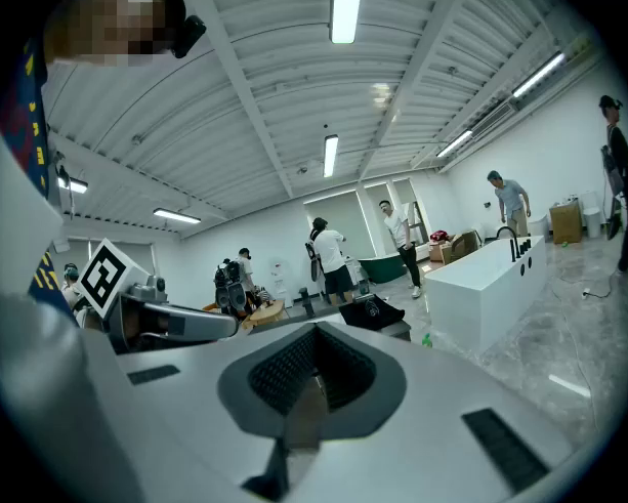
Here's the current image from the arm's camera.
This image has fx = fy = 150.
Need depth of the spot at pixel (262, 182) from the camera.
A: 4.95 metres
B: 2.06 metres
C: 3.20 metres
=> C: 3.20 metres
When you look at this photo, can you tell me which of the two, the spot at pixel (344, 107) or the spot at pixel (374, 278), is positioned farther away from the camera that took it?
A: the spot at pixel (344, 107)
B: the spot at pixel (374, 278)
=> B: the spot at pixel (374, 278)
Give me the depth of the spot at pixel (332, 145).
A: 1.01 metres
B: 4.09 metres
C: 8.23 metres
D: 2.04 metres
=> D: 2.04 metres
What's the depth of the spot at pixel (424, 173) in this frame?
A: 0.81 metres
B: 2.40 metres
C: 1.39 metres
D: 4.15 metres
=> D: 4.15 metres
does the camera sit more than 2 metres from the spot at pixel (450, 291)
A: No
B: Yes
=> A: No
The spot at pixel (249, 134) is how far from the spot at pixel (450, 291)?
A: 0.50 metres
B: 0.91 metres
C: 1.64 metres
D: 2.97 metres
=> D: 2.97 metres
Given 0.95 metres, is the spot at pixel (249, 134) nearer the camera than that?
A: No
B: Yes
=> A: No
